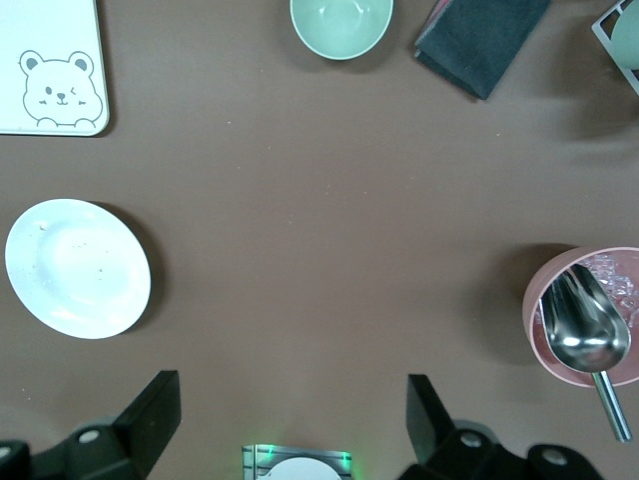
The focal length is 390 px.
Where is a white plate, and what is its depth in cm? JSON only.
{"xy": [78, 272], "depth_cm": 61.3}
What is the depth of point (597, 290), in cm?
51.7
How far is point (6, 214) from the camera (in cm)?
60.0
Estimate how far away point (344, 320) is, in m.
0.615
